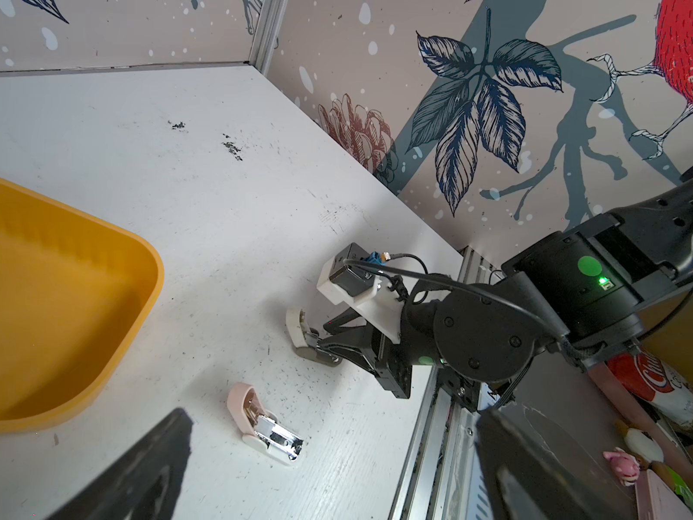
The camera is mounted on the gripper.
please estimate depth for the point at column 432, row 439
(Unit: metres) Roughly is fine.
Maybe 0.40 metres.
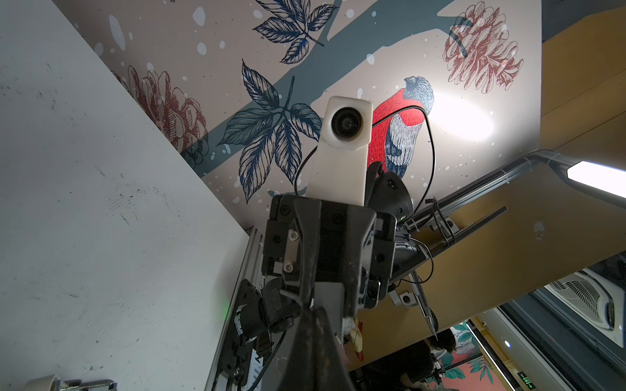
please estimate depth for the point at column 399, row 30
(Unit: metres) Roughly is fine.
Maybe 0.52 metres.
